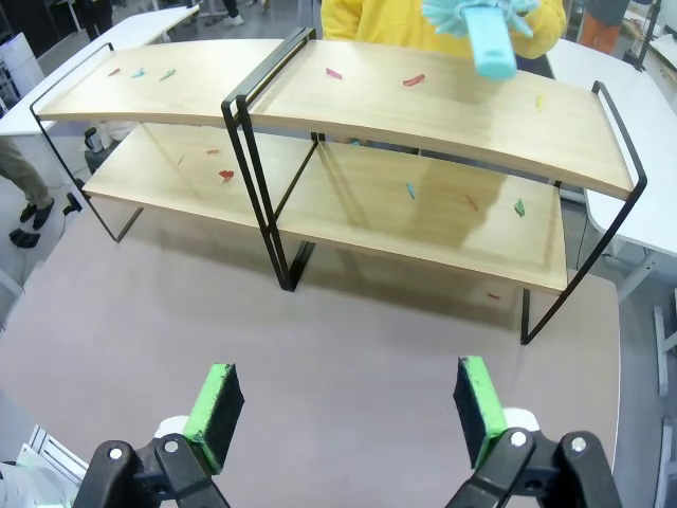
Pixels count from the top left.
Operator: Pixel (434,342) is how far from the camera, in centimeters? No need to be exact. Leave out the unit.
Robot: 57
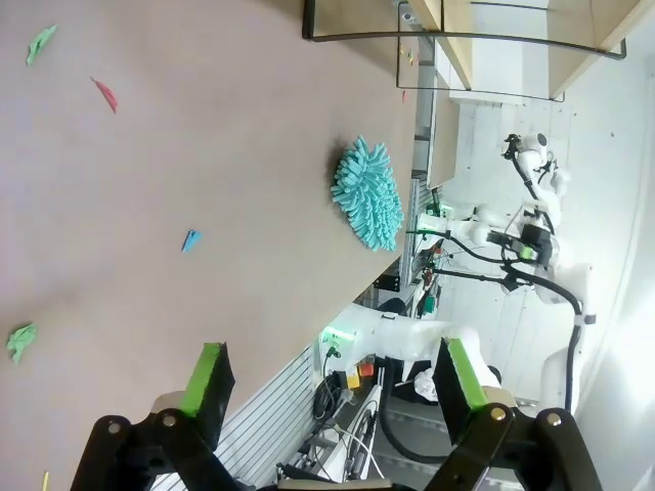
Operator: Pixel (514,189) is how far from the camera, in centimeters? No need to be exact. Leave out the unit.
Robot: 239
